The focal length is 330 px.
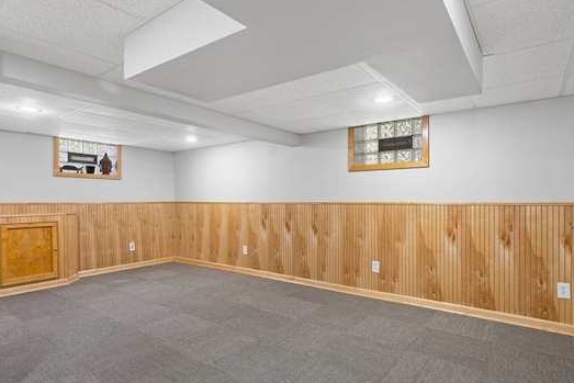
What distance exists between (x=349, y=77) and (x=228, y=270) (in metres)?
4.09

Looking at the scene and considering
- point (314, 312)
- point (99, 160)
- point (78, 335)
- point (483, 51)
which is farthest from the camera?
point (99, 160)

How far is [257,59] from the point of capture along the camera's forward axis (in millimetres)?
1986

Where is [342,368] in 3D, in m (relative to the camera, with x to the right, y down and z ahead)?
(0.41, 1.30, 2.38)

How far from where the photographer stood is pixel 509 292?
130 inches

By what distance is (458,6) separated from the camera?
5.34ft

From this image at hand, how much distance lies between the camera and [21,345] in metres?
2.82

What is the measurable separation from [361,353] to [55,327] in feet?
9.50

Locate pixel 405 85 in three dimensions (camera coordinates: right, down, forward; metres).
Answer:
(0.86, -0.77, 2.39)

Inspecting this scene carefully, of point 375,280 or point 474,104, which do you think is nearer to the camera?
point 474,104

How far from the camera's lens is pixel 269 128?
452 cm

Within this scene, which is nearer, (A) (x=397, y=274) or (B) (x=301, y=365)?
(B) (x=301, y=365)

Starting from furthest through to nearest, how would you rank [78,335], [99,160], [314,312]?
1. [99,160]
2. [314,312]
3. [78,335]

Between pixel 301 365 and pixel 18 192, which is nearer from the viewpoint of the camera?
pixel 301 365

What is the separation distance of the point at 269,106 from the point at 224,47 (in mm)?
1731

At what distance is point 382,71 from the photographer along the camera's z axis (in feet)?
7.01

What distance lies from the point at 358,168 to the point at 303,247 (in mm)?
1422

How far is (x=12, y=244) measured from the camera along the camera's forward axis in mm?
4451

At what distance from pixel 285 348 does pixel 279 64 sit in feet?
7.18

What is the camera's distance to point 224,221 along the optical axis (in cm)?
594

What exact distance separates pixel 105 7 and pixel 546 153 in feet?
12.6

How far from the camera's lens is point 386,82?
2.78m

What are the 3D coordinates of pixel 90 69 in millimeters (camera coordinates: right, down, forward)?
(-1520, -941, 2628)
